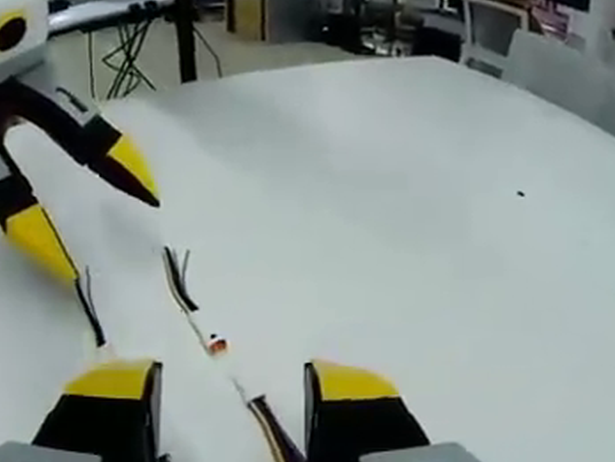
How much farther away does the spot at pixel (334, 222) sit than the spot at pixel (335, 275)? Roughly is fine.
Close to 5 centimeters.
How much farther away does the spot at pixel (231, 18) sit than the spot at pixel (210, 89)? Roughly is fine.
Close to 381 centimeters.
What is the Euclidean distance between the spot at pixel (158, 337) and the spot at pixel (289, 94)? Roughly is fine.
The distance is about 44 centimeters.
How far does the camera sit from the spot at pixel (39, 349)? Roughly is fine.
That's 17 centimeters.
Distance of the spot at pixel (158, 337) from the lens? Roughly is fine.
It's roughly 19 centimeters from the lens.
